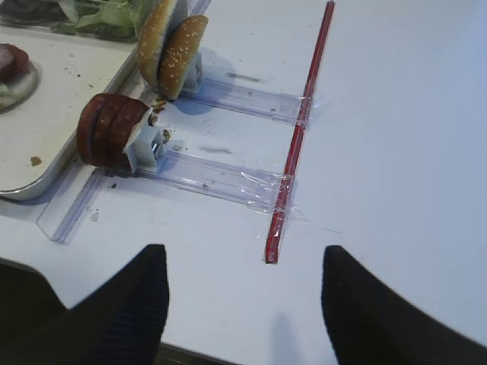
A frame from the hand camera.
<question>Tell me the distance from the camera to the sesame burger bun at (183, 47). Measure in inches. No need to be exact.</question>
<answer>Approx. 13 inches</answer>
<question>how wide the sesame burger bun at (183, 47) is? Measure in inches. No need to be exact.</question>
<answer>Approx. 1 inch</answer>
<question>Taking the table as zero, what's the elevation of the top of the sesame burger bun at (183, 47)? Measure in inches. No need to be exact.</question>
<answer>Approx. 3 inches</answer>
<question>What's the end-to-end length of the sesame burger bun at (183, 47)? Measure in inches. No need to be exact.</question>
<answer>Approx. 3 inches</answer>
